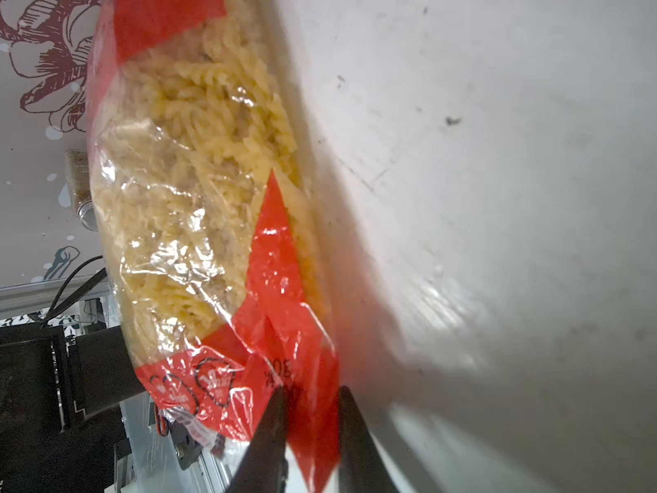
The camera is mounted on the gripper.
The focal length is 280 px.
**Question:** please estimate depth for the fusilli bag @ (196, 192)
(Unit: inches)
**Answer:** approximately 3.8 in

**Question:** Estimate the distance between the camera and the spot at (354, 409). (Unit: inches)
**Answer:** approximately 3.2 in

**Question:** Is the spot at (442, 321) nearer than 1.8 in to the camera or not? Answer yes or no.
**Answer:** no

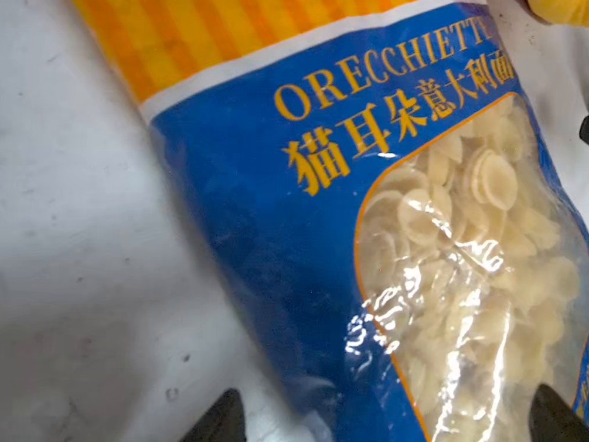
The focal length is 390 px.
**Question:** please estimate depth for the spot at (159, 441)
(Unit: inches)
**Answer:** approximately 5.1 in

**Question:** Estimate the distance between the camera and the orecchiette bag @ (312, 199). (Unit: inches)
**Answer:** approximately 4.8 in

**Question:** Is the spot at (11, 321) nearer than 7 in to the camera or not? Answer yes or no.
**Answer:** yes

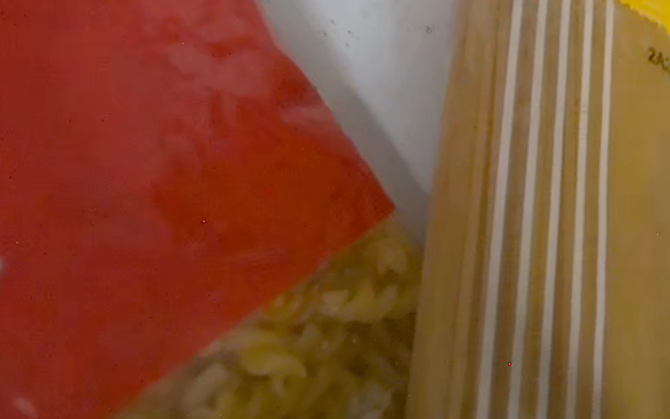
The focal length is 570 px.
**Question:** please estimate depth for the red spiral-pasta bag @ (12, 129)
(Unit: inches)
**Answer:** approximately 3.7 in

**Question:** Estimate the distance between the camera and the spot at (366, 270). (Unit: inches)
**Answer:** approximately 4.3 in

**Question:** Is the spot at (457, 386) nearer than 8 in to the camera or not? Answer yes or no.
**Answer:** yes

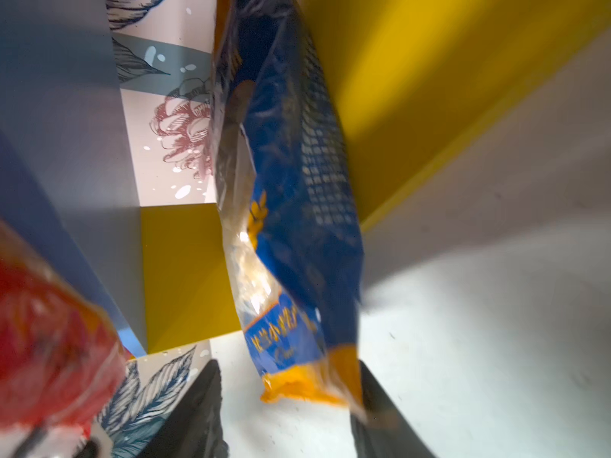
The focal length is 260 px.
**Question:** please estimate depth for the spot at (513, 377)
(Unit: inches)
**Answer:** approximately 3.9 in

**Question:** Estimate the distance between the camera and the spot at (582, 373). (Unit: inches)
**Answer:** approximately 3.3 in

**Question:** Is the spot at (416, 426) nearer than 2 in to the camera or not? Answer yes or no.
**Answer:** no

